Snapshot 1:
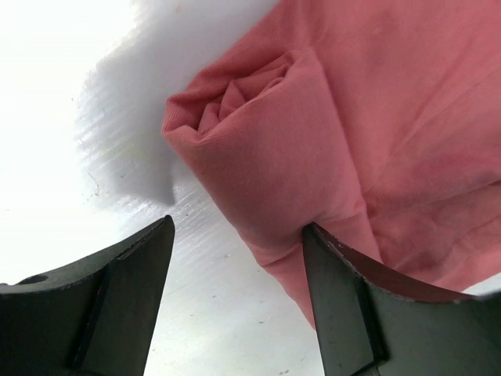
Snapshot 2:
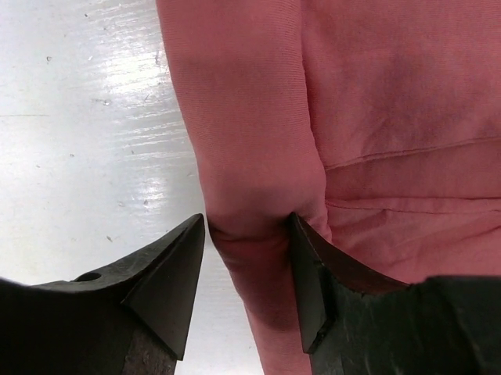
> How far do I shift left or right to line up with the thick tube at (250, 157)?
Right: 0.3 cm.
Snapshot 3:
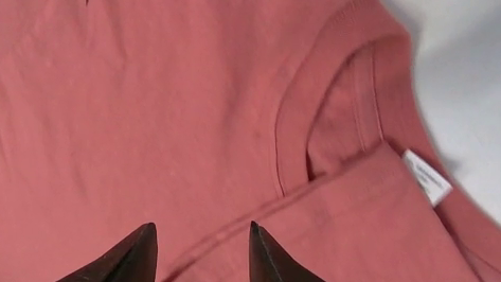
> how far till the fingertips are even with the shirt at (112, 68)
About 13.5 cm.
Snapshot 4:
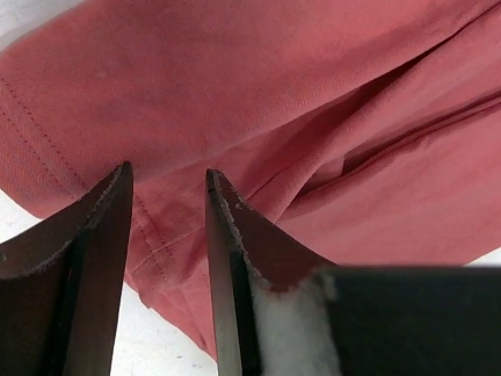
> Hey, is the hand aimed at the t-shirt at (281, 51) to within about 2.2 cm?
No.
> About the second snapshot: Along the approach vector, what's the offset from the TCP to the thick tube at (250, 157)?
About 1.3 cm.
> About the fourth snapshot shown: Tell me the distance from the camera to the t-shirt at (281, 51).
About 15.9 cm.
